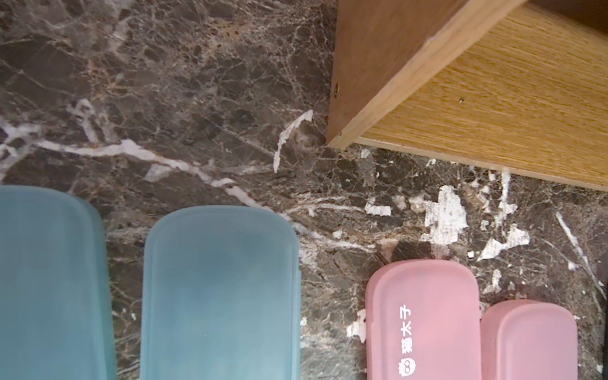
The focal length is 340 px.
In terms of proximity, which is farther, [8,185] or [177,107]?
[177,107]

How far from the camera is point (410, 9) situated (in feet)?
0.348

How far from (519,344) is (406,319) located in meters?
0.087

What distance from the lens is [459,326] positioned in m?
0.195

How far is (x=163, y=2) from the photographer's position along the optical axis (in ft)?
0.676

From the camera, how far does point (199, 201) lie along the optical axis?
0.198m

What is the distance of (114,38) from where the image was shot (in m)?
0.200

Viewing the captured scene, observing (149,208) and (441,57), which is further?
(149,208)

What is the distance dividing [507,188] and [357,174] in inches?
4.71

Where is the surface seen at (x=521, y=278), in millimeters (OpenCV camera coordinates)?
(165, 63, 227)

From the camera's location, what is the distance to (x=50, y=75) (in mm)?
194

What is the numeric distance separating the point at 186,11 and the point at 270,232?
4.89 inches

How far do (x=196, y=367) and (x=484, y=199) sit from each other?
0.676 ft

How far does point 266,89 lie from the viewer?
0.689 feet

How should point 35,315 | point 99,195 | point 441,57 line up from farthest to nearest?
point 99,195 > point 35,315 > point 441,57

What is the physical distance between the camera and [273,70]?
0.212 metres

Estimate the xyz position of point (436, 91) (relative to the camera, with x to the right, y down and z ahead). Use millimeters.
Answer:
(84, -58, 204)

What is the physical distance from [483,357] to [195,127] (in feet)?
0.734

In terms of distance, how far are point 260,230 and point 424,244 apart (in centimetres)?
10.9

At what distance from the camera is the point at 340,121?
7.20 inches

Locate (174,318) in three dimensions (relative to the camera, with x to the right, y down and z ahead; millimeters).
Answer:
(-61, 59, 175)

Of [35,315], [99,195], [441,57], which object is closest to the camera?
[441,57]

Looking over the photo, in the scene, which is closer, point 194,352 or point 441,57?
point 441,57
